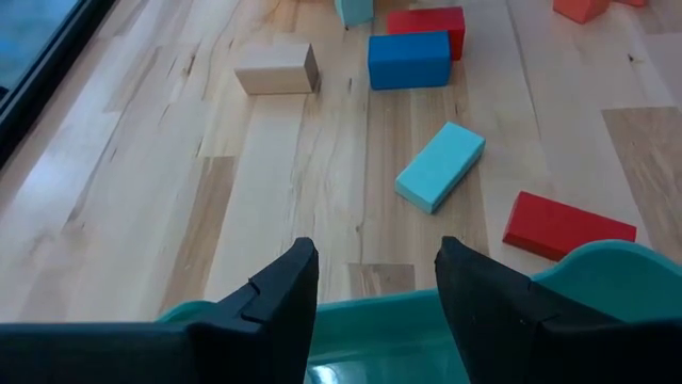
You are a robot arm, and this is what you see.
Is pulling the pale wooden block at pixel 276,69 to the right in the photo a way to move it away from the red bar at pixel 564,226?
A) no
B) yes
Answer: A) no
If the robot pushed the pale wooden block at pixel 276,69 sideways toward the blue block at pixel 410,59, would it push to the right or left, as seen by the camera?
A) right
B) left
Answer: A) right
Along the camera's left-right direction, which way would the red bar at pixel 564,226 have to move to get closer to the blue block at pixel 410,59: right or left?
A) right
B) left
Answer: B) left
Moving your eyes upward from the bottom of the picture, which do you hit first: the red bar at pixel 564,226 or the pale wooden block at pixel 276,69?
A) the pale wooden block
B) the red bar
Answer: B) the red bar
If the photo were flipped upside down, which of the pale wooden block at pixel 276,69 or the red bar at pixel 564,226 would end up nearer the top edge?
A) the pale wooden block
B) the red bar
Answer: B) the red bar
